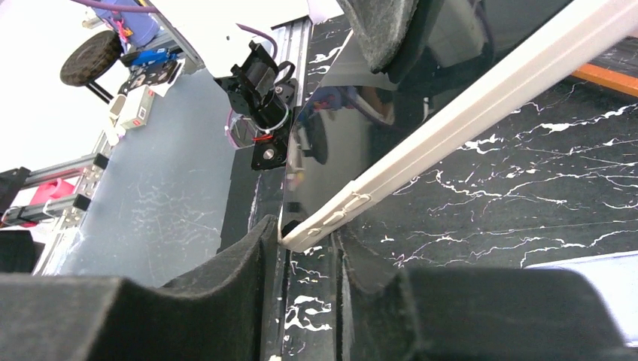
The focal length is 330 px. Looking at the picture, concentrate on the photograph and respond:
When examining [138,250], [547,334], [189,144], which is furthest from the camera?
[189,144]

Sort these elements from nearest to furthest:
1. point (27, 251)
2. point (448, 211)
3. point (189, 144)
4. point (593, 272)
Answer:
point (593, 272) → point (448, 211) → point (189, 144) → point (27, 251)

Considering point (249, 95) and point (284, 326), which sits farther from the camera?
point (249, 95)

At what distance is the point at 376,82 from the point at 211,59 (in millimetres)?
400

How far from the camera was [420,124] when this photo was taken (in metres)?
0.076

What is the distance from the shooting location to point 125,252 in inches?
22.93

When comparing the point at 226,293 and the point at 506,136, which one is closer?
the point at 226,293

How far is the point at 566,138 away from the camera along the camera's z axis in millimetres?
377

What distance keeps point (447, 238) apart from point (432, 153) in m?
0.329

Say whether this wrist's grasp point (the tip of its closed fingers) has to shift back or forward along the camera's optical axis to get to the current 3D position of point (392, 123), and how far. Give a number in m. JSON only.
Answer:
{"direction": "back", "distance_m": 0.063}

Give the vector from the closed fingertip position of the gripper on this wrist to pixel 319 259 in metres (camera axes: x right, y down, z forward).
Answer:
(0.007, 0.080, 0.275)

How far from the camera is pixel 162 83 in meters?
0.813

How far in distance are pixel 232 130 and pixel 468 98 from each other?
602 mm

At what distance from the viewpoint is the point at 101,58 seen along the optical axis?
1431 millimetres

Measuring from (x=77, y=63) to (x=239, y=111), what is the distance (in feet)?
4.817

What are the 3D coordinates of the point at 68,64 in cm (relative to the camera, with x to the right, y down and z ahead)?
(-120.0, -57.2, 154.3)

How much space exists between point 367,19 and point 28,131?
73.04 inches

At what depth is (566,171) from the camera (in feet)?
1.182

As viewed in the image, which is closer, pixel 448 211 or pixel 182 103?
pixel 448 211

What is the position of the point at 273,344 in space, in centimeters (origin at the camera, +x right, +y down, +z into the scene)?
(-5.6, 19.4, 39.4)

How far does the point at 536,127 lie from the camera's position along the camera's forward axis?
39.8cm

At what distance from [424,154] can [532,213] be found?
346 mm

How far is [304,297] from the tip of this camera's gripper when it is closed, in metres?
0.286

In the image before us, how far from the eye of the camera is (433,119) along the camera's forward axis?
0.072 m

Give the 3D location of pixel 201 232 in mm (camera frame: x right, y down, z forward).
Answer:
(-192, 78, 529)

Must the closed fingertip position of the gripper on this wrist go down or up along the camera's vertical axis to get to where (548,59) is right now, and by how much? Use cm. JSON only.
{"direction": "up", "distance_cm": 4.0}

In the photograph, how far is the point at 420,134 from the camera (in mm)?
75
